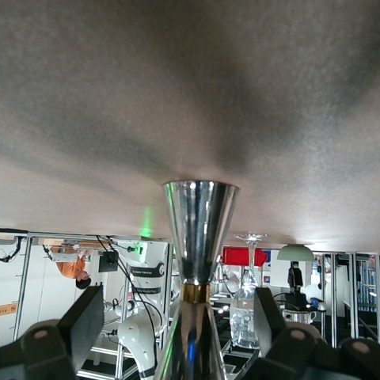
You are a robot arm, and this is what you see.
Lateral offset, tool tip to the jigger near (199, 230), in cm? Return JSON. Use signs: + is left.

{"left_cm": -1.1}

